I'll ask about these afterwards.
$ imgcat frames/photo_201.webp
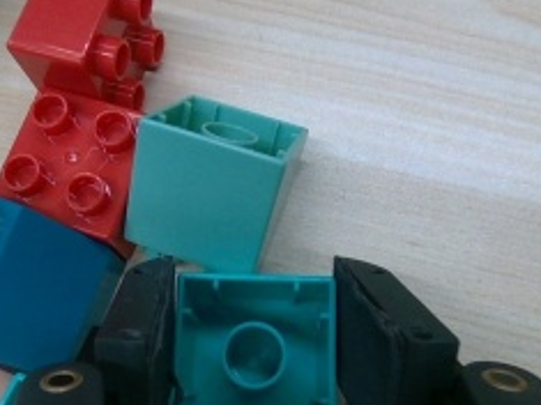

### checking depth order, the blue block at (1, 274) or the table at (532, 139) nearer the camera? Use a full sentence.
When the blue block at (1, 274) and the table at (532, 139) are compared by distance to the camera, the closer is the blue block.

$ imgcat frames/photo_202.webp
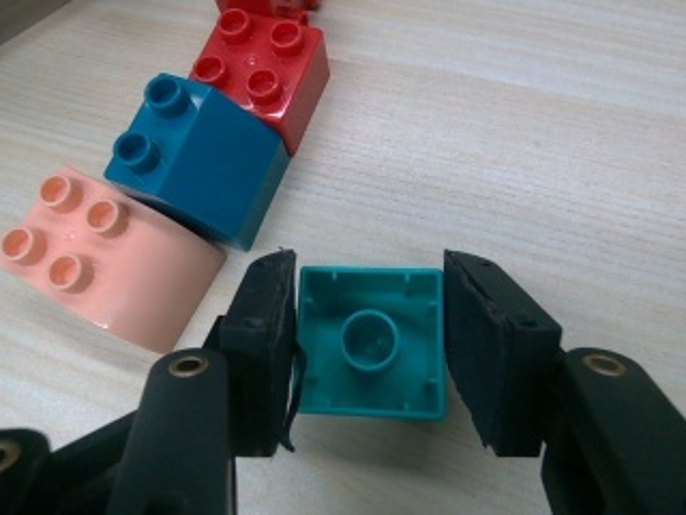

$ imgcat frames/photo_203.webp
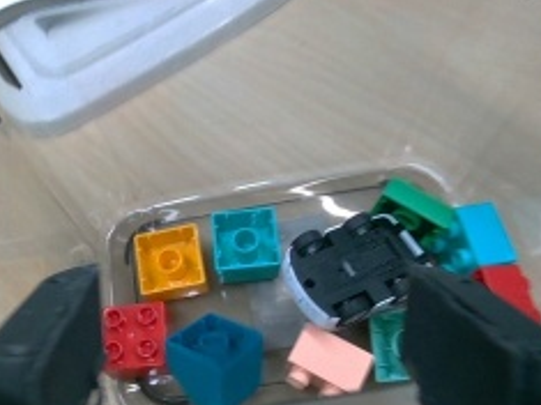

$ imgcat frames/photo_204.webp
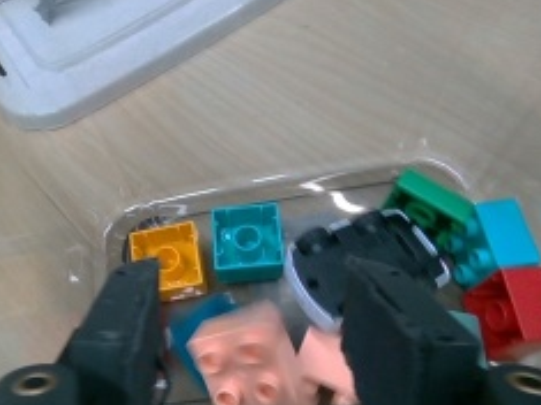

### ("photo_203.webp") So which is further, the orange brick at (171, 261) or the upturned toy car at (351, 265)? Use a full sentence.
Measured from the camera, the farther of the orange brick at (171, 261) and the upturned toy car at (351, 265) is the orange brick.

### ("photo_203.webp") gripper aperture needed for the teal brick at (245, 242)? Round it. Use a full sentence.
The real-world width of the teal brick at (245, 242) is close to 3 cm.

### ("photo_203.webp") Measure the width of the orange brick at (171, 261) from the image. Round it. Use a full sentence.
A gripper closing on the orange brick at (171, 261) needs an opening of about 4 cm.

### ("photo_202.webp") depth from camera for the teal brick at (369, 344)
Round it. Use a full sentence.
From the lens, the teal brick at (369, 344) is about 9 cm away.

